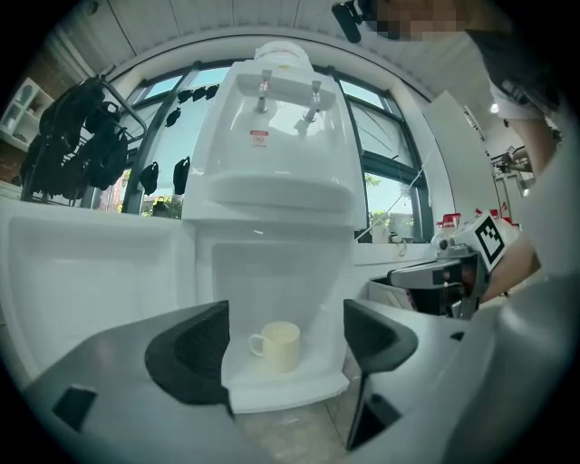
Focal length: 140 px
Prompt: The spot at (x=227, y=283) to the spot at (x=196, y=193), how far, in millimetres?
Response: 158 mm

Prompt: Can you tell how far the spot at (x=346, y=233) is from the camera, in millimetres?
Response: 255 mm

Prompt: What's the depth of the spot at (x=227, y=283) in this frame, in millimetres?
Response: 225 mm

